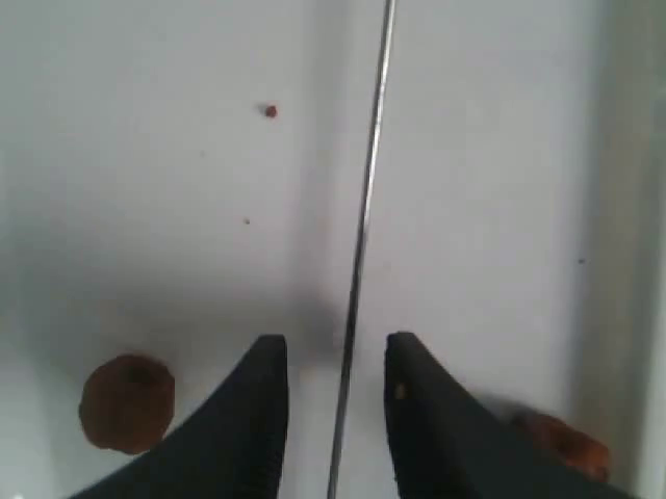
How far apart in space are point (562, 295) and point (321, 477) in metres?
0.084

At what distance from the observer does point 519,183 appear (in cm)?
12.2

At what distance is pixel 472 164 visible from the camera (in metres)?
0.123

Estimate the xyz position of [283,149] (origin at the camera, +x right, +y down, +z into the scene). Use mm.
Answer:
(-12, -21, 131)

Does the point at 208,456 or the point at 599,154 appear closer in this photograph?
the point at 208,456

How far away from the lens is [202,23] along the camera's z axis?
0.426 feet

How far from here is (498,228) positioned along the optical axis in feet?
0.408

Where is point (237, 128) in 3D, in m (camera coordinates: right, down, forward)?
(-0.024, -0.026, 0.133)

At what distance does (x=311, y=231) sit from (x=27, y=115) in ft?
0.284

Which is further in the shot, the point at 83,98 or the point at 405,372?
the point at 83,98

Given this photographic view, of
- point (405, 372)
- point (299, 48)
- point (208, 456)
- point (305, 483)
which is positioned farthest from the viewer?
point (305, 483)

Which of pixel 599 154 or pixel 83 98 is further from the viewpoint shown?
pixel 83 98

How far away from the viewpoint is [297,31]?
126mm

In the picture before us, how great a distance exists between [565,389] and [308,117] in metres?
0.093

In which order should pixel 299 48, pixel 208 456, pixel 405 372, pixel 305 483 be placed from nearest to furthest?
pixel 208 456, pixel 405 372, pixel 299 48, pixel 305 483

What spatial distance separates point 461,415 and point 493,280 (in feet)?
0.170

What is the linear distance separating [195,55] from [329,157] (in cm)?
4.3

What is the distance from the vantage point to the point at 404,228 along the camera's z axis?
12.9 cm

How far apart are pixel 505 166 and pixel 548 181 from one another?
10mm

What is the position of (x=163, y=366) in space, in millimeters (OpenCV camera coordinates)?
(-49, 40, 151)

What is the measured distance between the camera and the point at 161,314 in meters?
0.148

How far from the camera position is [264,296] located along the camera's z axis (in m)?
0.141

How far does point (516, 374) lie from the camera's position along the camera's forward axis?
0.428 feet
